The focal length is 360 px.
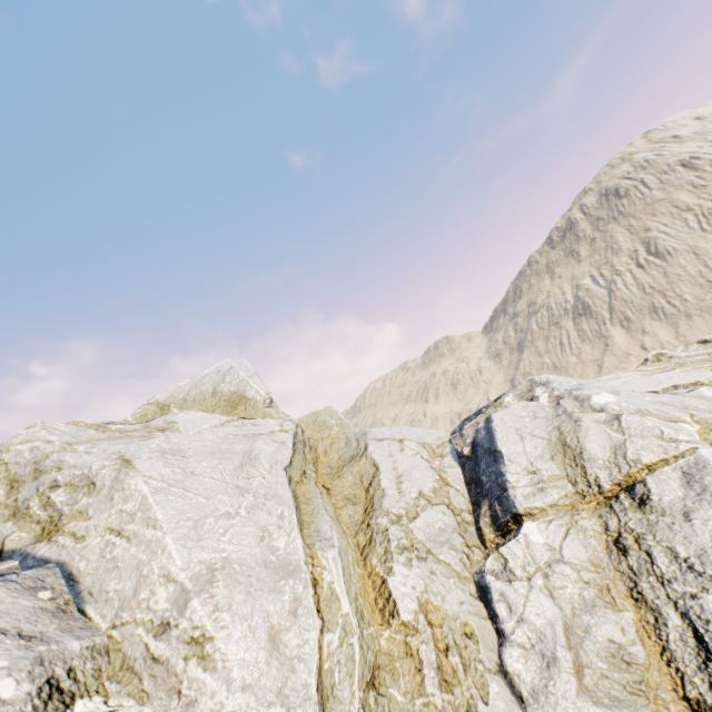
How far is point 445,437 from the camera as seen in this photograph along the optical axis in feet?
40.4

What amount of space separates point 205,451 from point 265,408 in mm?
2757

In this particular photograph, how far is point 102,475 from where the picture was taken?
7156mm

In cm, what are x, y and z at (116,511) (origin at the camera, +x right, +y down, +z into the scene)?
(-443, 287, 658)

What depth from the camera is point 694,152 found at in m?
64.6

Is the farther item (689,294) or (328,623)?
(689,294)

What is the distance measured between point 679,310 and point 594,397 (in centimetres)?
5622

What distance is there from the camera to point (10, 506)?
7.57 metres

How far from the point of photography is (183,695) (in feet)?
15.1

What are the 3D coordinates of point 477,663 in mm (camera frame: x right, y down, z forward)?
(2049, 5174, 5988)

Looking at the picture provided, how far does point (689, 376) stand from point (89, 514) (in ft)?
80.4

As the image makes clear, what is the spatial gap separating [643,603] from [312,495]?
651 centimetres

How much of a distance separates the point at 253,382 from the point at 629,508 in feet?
32.8

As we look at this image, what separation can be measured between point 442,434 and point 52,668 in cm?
1053

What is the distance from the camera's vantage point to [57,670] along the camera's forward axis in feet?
15.5

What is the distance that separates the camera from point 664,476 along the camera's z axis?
262 inches

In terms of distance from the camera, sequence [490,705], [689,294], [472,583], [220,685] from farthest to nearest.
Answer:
1. [689,294]
2. [472,583]
3. [490,705]
4. [220,685]

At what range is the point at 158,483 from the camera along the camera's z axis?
695 cm

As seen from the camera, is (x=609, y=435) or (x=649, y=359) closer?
(x=609, y=435)

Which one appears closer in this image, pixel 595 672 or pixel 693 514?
pixel 595 672

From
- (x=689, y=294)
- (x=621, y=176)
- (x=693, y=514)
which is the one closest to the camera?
(x=693, y=514)

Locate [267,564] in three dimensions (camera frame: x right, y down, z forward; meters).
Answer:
(-1.52, 3.59, 6.12)

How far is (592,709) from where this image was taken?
5145mm
